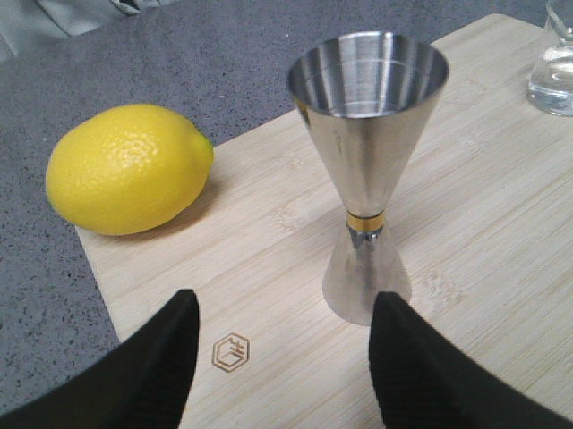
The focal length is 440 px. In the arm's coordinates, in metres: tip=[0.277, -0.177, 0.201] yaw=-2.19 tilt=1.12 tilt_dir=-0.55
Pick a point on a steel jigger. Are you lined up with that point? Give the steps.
Steel jigger: at (367, 171)
Spot straight below the gripper: (305, 419)
Offset right in the picture ≈ 0.026 m
Offset up in the picture ≈ 0.043 m
Picture right, in the arm's axes = (cos(yaw), sin(yaw)) = (cos(-2.19), sin(-2.19)) = (-0.580, -0.814)
Picture up, in the arm's axes = (-sin(yaw), cos(yaw)) = (0.814, -0.580)
Move = offset right × picture right + offset up × picture up = 0.026 × (-0.580, -0.814) + 0.043 × (0.814, -0.580) = (0.020, -0.046) m
Goal = tip + move = (0.277, -0.177) + (0.020, -0.046) = (0.297, -0.223) m
Distance to move = √(0.020² + (-0.046)²) = 0.050 m
Lined up (within 0.02 m)? 0.050 ≥ 0.02, so no
